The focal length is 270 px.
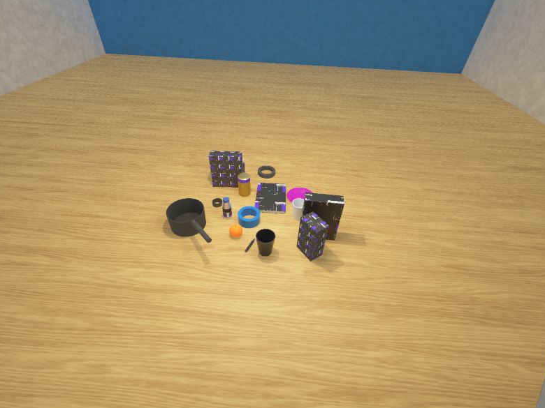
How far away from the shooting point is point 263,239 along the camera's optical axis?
3.849 ft

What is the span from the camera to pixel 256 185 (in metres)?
1.54

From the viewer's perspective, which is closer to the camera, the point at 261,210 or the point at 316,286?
the point at 316,286

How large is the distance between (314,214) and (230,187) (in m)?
0.60

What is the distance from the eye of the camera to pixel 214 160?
140.5 centimetres

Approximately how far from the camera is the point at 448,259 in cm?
117.8

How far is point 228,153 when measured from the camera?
1.41 m

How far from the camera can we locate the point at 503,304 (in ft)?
3.35

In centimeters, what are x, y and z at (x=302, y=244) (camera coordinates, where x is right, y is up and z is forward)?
(12.8, -17.5, 115.4)

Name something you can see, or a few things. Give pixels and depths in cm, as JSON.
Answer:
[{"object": "cup", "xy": [265, 238], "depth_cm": 117.1}, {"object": "pot", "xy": [186, 214], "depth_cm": 133.5}, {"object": "box", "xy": [325, 210], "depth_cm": 112.6}]

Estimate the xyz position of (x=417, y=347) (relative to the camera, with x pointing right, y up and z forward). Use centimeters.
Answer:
(48.5, -48.2, 89.2)

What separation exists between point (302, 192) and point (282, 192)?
117mm

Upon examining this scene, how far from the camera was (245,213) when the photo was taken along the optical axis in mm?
1334

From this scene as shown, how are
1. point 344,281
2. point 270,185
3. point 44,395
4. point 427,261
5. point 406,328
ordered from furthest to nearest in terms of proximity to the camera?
point 270,185, point 427,261, point 344,281, point 406,328, point 44,395

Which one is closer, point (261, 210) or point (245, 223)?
point (245, 223)

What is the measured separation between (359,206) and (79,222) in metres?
1.41

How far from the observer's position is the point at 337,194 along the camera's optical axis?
4.946 ft

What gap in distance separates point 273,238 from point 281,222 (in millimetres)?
197
